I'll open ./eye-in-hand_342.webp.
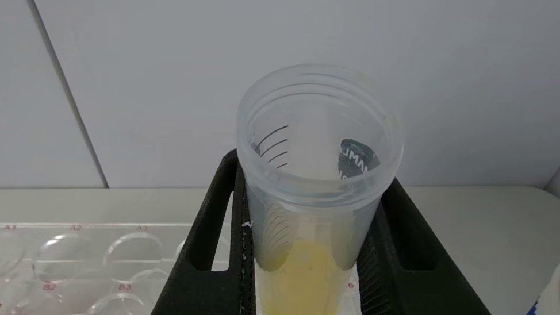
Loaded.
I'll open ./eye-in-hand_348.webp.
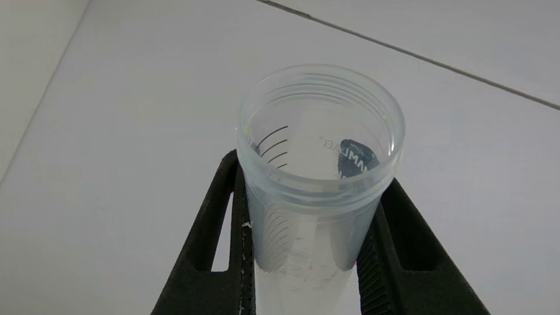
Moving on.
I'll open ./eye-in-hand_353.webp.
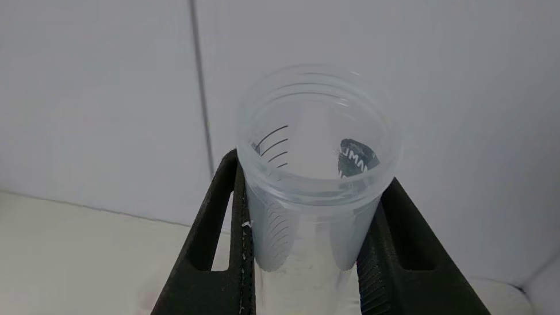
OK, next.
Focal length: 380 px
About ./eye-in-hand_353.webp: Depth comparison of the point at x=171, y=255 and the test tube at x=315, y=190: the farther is the point at x=171, y=255.
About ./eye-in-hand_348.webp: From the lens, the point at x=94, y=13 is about 0.334 m away.
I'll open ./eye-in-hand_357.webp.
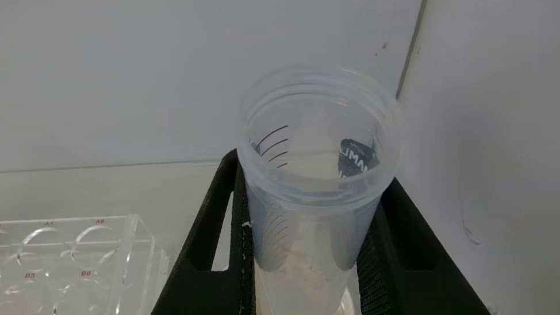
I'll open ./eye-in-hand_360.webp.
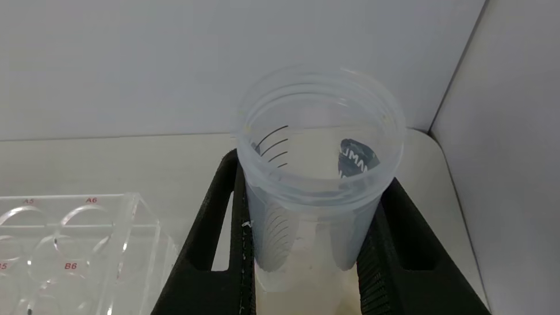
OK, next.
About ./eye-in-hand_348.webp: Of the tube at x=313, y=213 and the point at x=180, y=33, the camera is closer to the tube at x=313, y=213.
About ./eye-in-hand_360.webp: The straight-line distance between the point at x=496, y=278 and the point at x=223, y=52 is 0.213 m.
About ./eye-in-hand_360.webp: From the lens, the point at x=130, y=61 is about 0.253 m away.
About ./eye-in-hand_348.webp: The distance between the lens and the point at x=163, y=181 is 0.306 m.
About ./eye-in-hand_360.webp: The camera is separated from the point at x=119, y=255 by 0.181 m.
